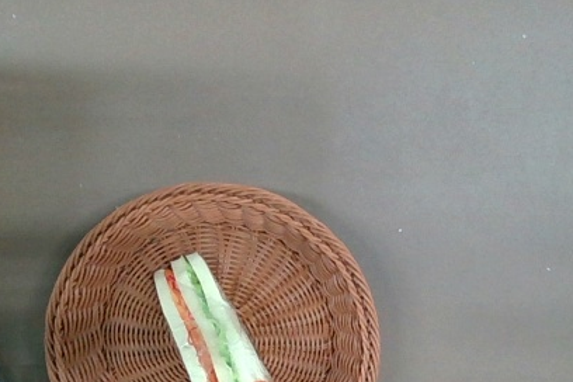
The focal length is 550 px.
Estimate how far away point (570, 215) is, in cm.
51.9
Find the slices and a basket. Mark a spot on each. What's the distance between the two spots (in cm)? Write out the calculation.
Slices: at (211, 354), depth ≈ 43.4 cm
Basket: at (301, 261), depth ≈ 50.6 cm
Offset in the image plane ≈ 10.4 cm
Depth offset = 50.6 − 43.4 = 7.2 cm
Total distance = √(offset in the image plane² + depth offset²) = √(10.4² + 7.2²) = 12.6 cm
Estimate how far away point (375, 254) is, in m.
0.520
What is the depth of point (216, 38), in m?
0.486
